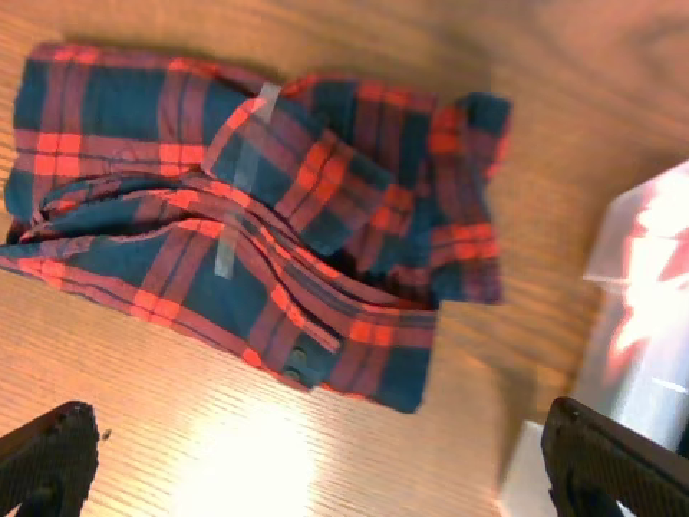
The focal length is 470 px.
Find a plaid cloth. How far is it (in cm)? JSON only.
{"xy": [359, 223], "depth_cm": 26.6}
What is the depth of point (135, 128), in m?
0.298
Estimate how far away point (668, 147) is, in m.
0.317
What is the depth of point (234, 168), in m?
0.291
